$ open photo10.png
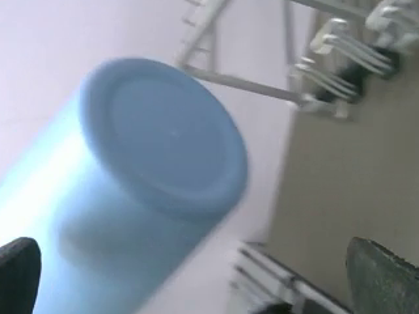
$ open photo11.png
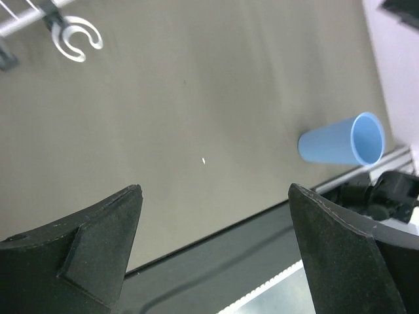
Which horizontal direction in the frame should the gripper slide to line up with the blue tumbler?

right

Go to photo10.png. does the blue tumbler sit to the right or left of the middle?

left

